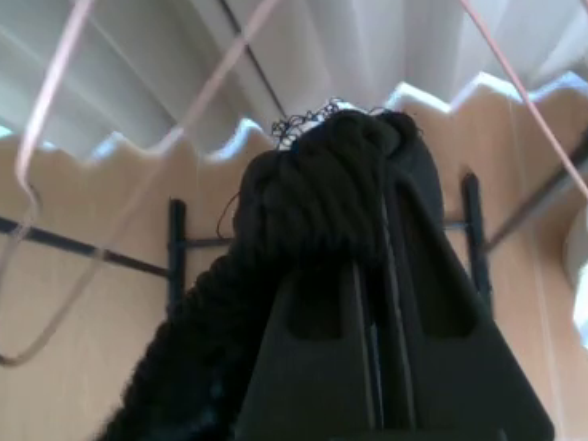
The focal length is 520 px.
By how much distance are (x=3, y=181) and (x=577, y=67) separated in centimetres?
157.8

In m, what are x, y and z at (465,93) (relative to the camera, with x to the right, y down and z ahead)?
(0.430, -0.317, 1.269)

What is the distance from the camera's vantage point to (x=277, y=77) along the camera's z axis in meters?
1.048

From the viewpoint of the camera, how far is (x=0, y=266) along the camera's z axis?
1.465 metres

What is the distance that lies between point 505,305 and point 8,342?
4.155 feet

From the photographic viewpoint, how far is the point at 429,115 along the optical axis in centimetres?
134.8

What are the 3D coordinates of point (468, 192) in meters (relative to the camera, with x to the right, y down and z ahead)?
(0.431, -0.070, 1.259)

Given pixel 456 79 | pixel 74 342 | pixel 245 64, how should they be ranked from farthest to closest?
1. pixel 74 342
2. pixel 456 79
3. pixel 245 64

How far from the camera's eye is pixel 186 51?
100.8 cm

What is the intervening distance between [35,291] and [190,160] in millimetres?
544

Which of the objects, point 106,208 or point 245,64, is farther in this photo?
point 106,208

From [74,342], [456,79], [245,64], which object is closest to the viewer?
[245,64]

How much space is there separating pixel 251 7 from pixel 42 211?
3.220 ft

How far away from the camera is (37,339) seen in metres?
1.410

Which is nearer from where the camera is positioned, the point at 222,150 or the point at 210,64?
the point at 210,64

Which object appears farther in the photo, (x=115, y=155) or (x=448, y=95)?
(x=115, y=155)

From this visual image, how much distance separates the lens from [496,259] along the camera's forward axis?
1230 mm

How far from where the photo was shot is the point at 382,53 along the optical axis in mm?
1062

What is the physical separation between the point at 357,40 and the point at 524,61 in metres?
0.425

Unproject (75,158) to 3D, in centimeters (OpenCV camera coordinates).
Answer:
(-59.7, -17.2, 146.9)

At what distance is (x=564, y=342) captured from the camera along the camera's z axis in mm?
1161

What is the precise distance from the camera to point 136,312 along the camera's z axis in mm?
1375

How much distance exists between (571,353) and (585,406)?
4.44 inches
